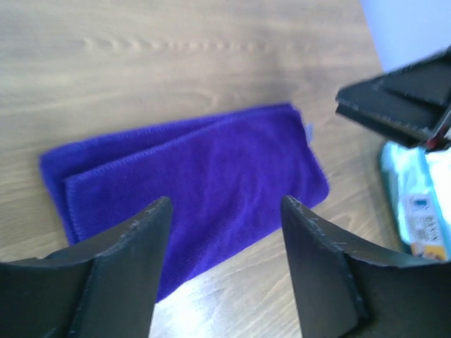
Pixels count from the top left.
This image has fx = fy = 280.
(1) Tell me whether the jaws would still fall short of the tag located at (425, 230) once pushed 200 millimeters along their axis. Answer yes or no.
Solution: No
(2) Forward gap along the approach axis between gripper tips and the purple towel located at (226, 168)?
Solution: 112 millimeters
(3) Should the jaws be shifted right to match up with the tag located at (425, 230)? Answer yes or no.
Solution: Yes
